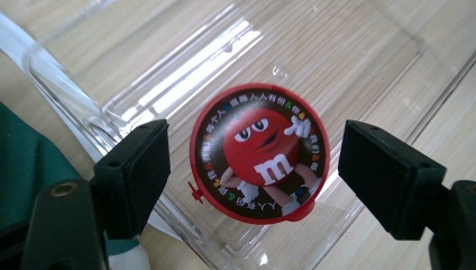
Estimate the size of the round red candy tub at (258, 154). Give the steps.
Actual size ≈ 5.7 cm
Edges: (259, 83), (259, 223)
Size in the image = 223 − 83 = 140 px
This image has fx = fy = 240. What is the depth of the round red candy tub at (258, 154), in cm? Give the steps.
Distance = focal length × actual size ÷ size in the image = 240 × 5.7 ÷ 140 = 9.8 cm
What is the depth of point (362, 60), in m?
0.218
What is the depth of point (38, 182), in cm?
15.3
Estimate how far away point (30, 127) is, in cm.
16.9
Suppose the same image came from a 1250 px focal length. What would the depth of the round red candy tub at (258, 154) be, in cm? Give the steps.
Distance = focal length × actual size ÷ size in the image = 1250 × 5.7 ÷ 140 = 50.9 cm
